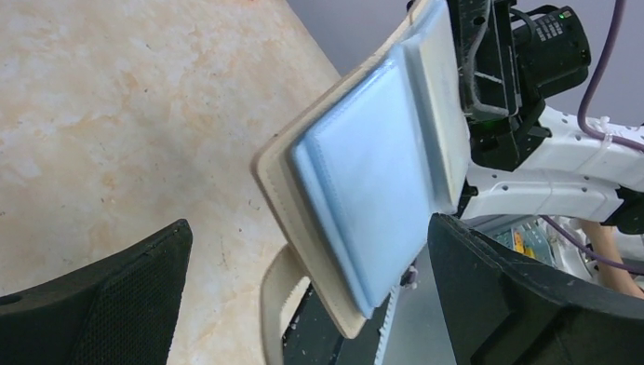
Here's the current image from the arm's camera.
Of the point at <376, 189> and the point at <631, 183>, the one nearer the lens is the point at <376, 189>.
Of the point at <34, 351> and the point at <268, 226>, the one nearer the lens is the point at <34, 351>.
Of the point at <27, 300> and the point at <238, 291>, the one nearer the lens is the point at <27, 300>.
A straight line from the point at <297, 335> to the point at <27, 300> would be 0.35 m long.
